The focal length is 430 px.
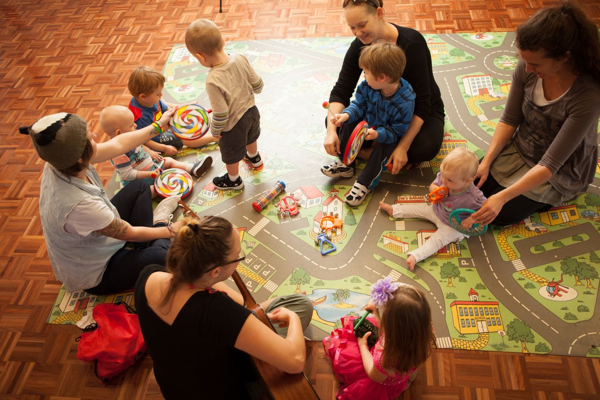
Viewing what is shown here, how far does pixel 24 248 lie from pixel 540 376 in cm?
309

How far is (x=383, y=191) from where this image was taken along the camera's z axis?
2.88 meters

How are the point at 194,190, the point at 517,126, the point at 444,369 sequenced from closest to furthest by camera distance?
the point at 444,369
the point at 517,126
the point at 194,190

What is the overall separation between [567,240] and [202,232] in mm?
2135

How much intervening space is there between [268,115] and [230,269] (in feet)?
6.88

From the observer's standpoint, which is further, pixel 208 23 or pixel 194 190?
pixel 194 190

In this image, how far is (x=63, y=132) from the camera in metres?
1.89

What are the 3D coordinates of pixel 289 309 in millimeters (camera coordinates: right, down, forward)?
(-52, 538, 2111)

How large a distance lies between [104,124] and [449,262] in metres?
2.22

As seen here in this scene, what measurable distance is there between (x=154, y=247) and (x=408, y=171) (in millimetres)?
1730

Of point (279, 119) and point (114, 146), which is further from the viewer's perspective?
point (279, 119)

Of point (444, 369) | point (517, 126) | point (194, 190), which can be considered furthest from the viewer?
point (194, 190)

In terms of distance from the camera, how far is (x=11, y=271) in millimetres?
2713

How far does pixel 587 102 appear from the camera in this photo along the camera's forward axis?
208 cm

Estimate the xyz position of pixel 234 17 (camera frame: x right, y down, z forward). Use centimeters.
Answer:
(-68, -190, 448)

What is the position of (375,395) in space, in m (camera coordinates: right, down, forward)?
(0.33, 0.86, 1.90)

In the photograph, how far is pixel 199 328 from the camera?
1.51 metres

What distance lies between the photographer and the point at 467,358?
212cm

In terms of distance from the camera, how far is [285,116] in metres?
3.45

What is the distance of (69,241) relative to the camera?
2.15 meters

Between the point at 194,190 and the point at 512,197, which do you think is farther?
the point at 194,190

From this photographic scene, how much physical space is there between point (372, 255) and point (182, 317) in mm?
1332

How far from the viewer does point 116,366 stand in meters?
2.17
